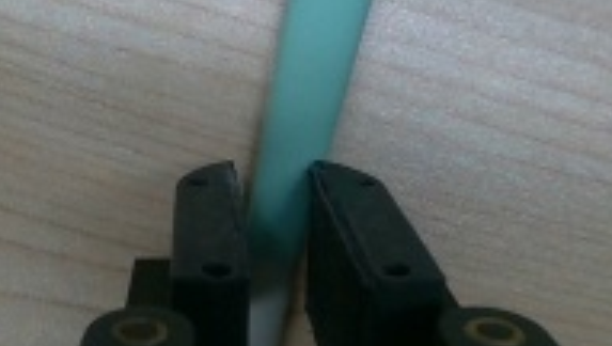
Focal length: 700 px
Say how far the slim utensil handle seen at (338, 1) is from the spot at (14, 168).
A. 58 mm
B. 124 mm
A
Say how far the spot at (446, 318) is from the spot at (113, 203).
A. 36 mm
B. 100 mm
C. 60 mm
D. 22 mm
C
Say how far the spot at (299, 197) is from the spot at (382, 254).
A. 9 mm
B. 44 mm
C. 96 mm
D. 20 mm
D
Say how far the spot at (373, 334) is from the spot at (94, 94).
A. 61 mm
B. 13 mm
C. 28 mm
A
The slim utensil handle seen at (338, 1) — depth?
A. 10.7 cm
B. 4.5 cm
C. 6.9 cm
A
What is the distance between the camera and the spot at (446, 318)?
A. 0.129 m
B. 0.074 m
B
